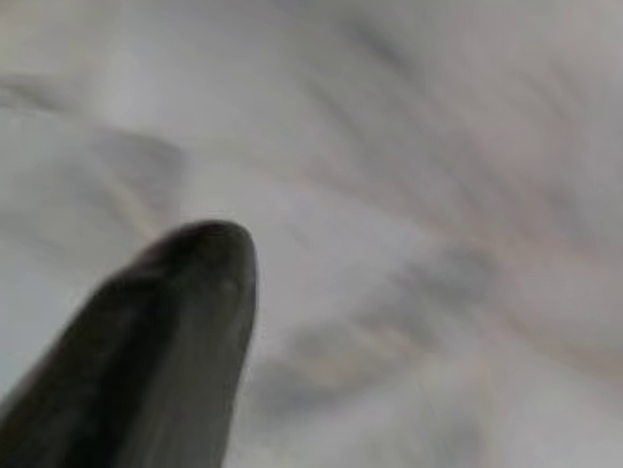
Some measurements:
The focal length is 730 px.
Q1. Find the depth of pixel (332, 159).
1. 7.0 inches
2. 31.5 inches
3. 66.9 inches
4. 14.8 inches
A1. 2.

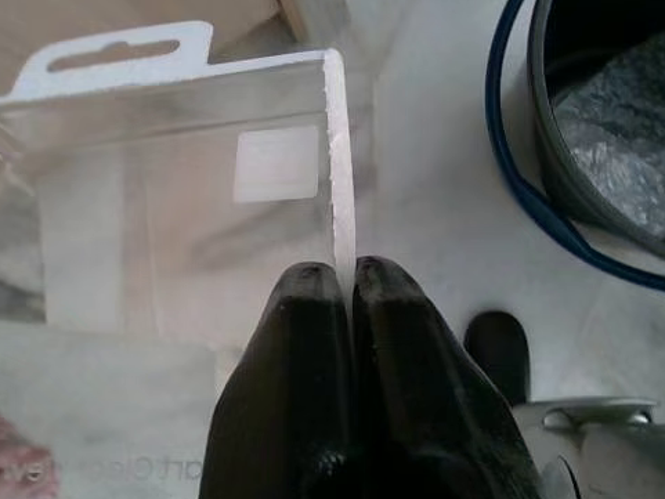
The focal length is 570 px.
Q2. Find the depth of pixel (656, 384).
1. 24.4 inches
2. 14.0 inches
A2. 1.

